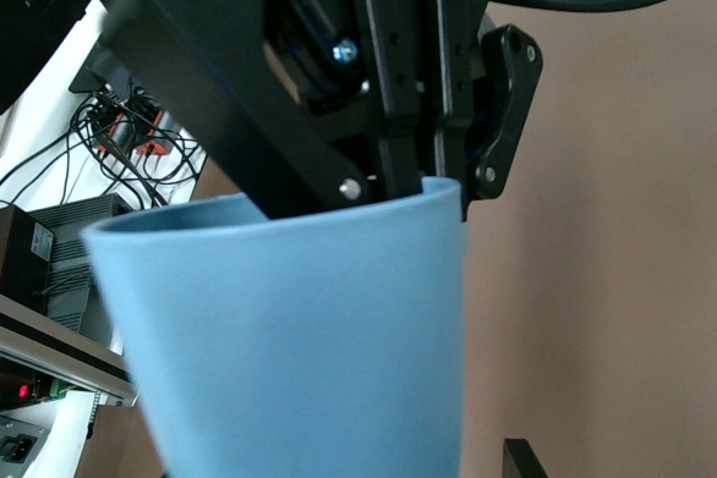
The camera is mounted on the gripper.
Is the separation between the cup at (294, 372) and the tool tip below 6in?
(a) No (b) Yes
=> b
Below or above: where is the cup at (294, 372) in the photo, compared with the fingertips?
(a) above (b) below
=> a
